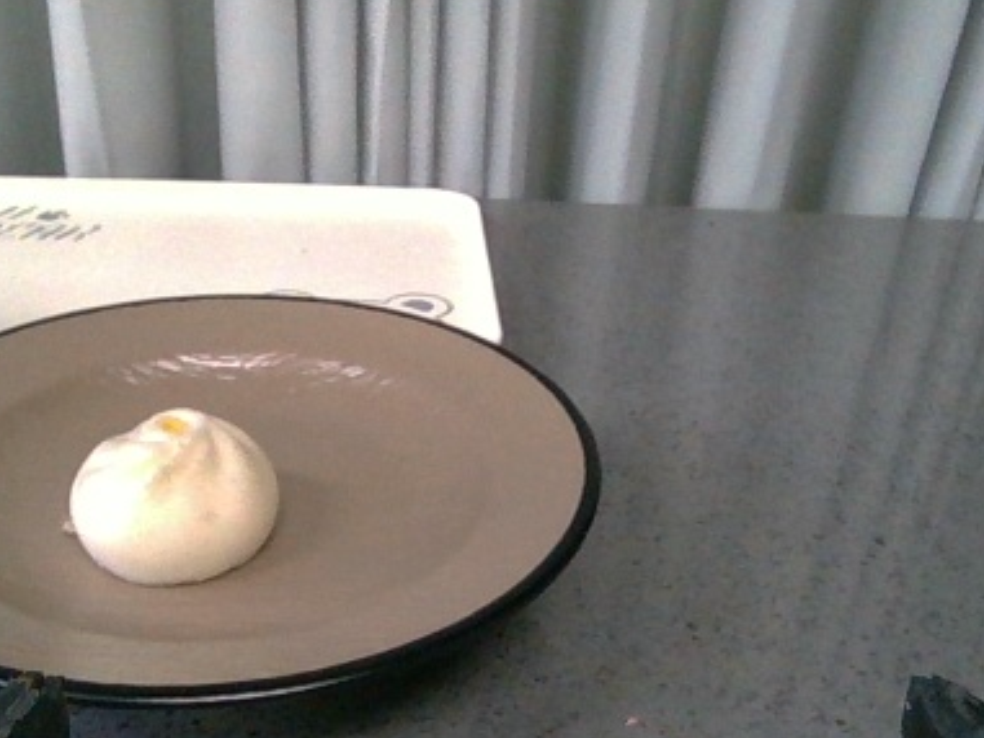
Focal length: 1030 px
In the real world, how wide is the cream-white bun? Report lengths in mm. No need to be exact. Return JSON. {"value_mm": 55}
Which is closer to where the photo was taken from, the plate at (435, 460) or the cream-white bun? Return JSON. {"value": "cream-white bun"}
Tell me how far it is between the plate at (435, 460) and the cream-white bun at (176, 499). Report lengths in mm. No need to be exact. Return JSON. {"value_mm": 98}
